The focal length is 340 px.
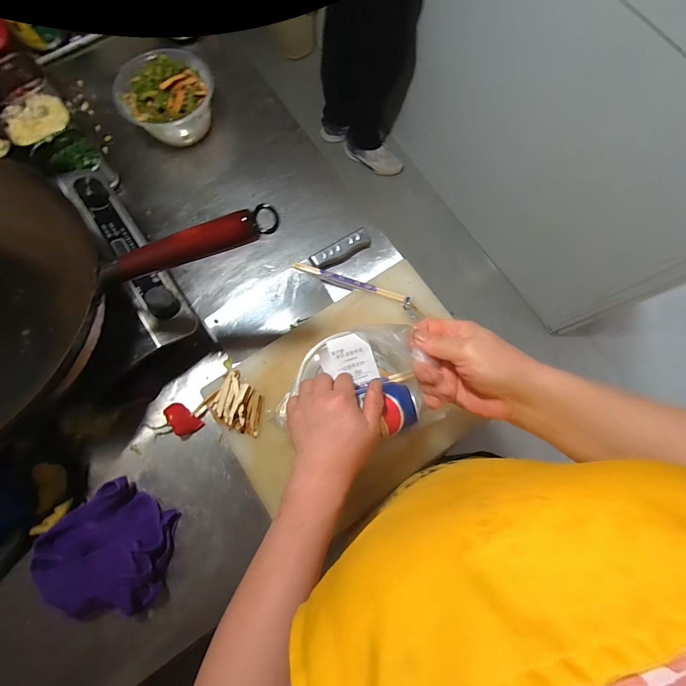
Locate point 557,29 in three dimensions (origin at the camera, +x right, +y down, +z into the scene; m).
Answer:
(0.545, -0.796, 0.861)

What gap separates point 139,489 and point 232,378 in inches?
8.34

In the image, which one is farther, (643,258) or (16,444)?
(643,258)

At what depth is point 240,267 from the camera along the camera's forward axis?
1.904ft

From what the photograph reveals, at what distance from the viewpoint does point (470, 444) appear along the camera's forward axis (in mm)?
556

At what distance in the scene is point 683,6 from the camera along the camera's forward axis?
63.4 centimetres

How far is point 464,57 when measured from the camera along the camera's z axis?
1115mm

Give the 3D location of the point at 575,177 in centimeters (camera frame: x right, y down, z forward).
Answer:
(70.5, -50.1, 102.7)

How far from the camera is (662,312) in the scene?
1.455m

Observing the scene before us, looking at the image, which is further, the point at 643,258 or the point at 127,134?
the point at 643,258

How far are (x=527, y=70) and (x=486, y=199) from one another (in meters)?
0.431

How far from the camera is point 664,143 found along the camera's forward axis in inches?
30.53

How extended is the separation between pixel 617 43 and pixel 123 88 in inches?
41.32

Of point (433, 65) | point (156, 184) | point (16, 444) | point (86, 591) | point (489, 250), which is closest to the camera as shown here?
point (86, 591)

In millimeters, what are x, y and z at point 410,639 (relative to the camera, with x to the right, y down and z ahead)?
(32, 141, 161)

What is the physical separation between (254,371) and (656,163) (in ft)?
3.446

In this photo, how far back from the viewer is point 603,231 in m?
1.036

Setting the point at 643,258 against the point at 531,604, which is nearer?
the point at 531,604

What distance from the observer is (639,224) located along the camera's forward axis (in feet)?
3.043

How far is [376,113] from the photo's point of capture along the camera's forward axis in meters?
1.381

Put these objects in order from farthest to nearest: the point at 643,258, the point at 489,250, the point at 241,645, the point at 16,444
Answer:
the point at 489,250 → the point at 643,258 → the point at 16,444 → the point at 241,645

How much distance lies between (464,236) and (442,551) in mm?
1401

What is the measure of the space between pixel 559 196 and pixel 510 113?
0.311 meters
